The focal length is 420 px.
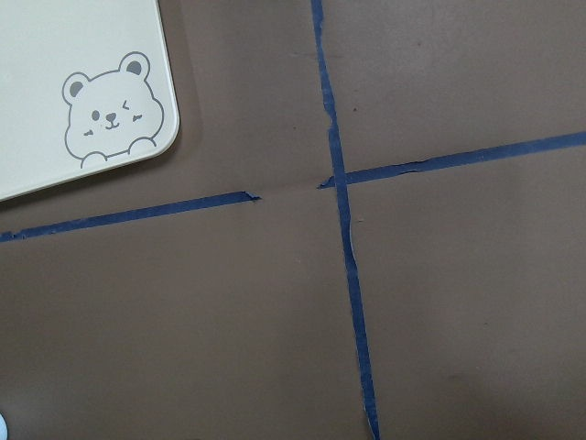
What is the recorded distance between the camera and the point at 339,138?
365 millimetres

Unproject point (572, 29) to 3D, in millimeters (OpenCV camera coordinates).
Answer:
(216, -146, 326)

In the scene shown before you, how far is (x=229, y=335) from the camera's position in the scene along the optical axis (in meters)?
0.382

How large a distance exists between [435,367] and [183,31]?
0.375m

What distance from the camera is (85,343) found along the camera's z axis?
0.417 m

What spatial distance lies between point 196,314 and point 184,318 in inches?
0.50

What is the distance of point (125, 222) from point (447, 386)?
322 mm

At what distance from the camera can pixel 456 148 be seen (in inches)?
13.49

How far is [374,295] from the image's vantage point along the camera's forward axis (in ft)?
1.159

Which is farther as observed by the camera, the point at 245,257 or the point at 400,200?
the point at 245,257

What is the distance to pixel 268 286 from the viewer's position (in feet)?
1.231

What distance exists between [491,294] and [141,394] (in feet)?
1.066

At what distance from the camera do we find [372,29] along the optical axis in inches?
14.26

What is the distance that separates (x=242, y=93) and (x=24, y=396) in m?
0.377

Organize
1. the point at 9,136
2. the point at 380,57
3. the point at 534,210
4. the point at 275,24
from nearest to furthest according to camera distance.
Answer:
1. the point at 534,210
2. the point at 380,57
3. the point at 275,24
4. the point at 9,136

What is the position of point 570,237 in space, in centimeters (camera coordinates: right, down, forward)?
(21.0, 1.5, 32.1)

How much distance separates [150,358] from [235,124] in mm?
234

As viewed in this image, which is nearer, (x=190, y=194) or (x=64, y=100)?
(x=190, y=194)

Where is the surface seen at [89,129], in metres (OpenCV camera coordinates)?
(-0.205, -0.089, 0.423)

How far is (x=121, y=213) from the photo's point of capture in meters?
0.413

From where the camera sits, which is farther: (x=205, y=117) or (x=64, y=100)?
(x=64, y=100)

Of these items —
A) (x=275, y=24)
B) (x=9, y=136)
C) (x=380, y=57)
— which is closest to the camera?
(x=380, y=57)

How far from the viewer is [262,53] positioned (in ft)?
1.262
